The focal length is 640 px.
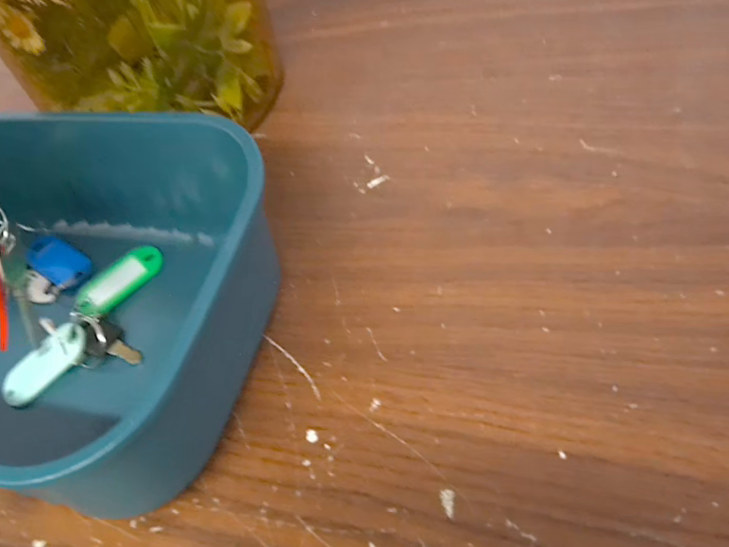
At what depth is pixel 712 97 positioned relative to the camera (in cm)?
33.6

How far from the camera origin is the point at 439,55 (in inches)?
15.72

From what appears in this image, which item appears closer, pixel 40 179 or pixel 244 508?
pixel 244 508

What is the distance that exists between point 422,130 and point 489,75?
5.2 centimetres

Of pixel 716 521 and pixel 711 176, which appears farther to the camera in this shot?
pixel 711 176

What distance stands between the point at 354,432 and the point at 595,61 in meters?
0.233

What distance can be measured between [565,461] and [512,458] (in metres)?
0.017

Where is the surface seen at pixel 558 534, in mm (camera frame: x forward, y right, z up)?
(219, 63, -82)

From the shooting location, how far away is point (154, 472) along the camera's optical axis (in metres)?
0.212

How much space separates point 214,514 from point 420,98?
9.55 inches

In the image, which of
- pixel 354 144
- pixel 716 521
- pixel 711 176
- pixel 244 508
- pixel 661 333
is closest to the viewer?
pixel 716 521

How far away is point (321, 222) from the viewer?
33.0cm

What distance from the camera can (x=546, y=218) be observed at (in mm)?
306

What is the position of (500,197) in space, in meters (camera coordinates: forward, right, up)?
(0.319, 0.061, 0.032)

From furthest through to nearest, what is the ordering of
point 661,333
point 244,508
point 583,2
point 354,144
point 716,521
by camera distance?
point 583,2
point 354,144
point 661,333
point 244,508
point 716,521

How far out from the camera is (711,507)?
219 mm

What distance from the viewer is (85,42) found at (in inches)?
12.33

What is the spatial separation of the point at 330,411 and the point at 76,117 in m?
0.180

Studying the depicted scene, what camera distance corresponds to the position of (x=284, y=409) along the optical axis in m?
0.264

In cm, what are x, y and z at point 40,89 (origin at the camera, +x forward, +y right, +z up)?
(32.7, -17.5, 9.2)

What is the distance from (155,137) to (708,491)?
0.825 ft

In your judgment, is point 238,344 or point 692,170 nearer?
point 238,344

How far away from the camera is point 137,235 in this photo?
33.5cm
